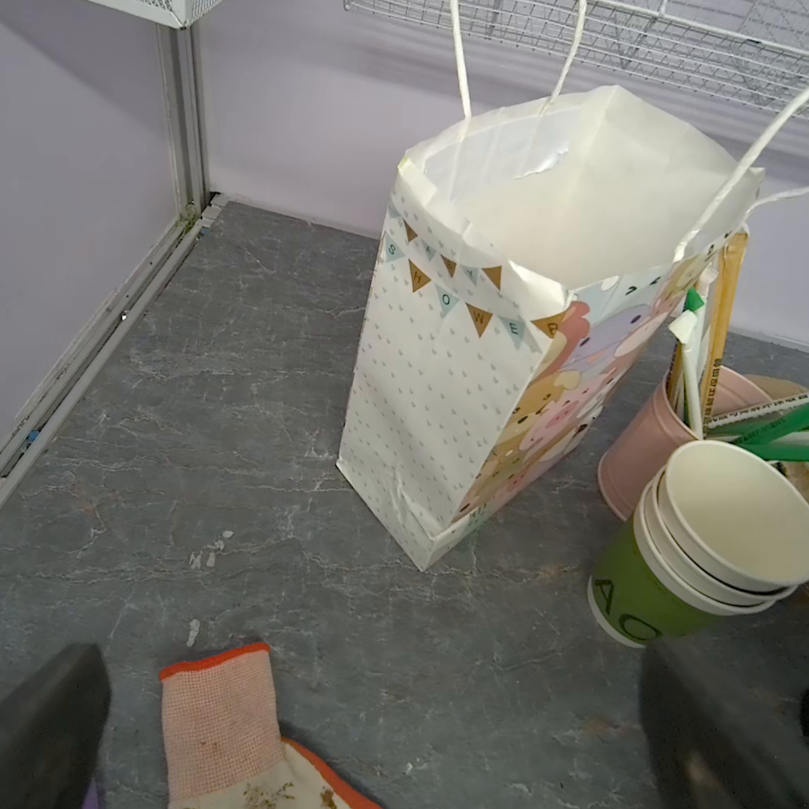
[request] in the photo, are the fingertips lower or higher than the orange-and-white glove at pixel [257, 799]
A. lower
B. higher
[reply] B. higher
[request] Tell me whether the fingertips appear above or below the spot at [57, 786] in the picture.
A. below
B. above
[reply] B. above
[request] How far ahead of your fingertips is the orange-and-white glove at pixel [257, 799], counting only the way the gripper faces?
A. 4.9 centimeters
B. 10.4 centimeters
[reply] B. 10.4 centimeters
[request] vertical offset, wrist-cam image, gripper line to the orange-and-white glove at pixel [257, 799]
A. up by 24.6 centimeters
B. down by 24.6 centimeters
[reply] B. down by 24.6 centimeters
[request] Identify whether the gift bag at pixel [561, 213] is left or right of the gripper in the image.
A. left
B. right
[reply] B. right
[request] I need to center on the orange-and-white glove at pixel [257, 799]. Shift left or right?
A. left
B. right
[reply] A. left
